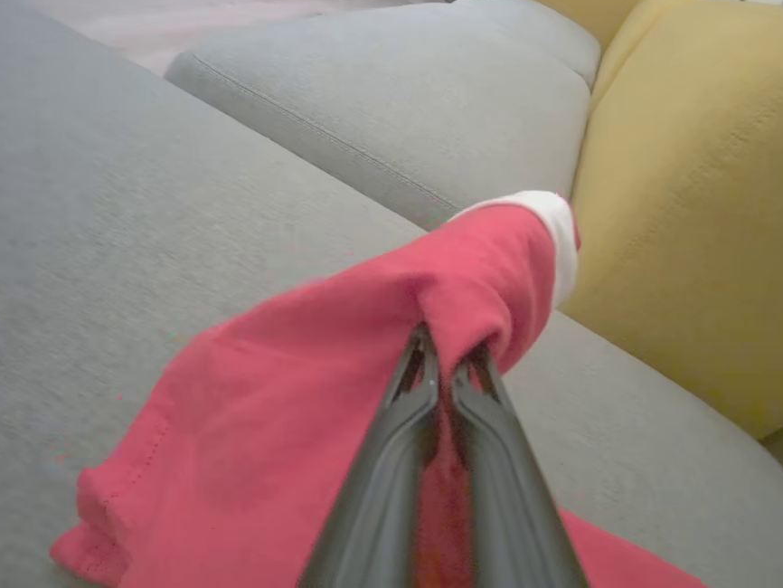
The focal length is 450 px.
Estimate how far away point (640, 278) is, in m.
0.465
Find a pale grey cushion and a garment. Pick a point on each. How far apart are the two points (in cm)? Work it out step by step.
Pale grey cushion: at (426, 107), depth ≈ 62.2 cm
Garment: at (205, 500), depth ≈ 12.2 cm
Gap in the image plane ≈ 32.6 cm
Depth gap = 62.2 - 12.2 = 50.0 cm
Distance = √(gap in the image plane² + depth gap²) = √(32.6² + 50.0²) = 59.7 cm
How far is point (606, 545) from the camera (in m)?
0.213
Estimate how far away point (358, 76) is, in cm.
60.5
